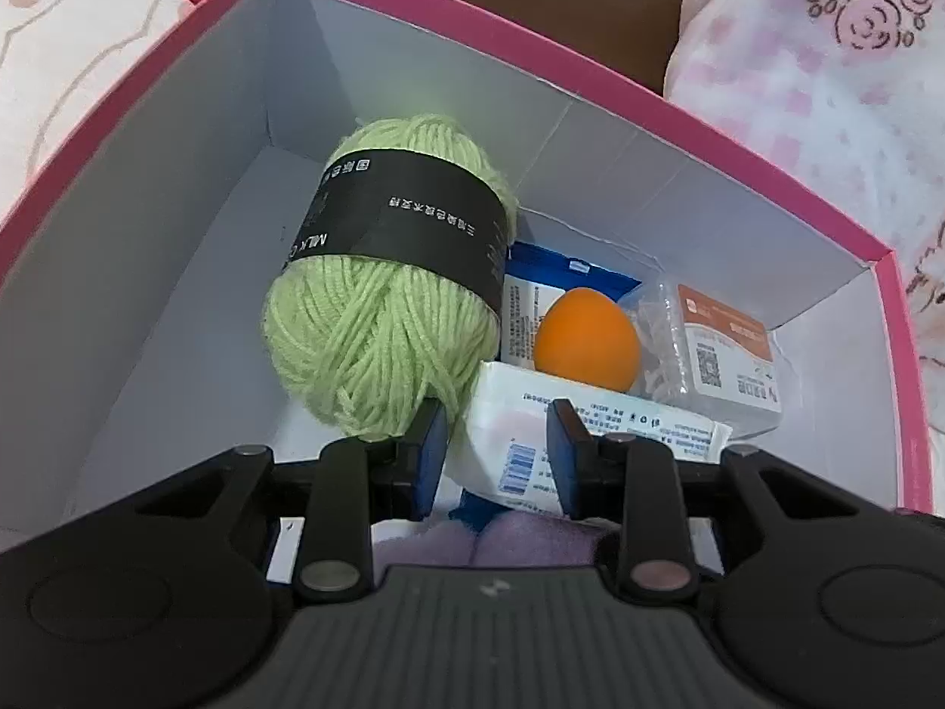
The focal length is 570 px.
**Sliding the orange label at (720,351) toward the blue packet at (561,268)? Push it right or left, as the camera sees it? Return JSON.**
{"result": "left"}

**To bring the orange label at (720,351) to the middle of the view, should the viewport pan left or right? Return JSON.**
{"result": "right"}

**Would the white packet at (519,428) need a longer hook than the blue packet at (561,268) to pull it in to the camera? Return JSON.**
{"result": "no"}

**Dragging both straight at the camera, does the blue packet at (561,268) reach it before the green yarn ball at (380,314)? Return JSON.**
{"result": "no"}

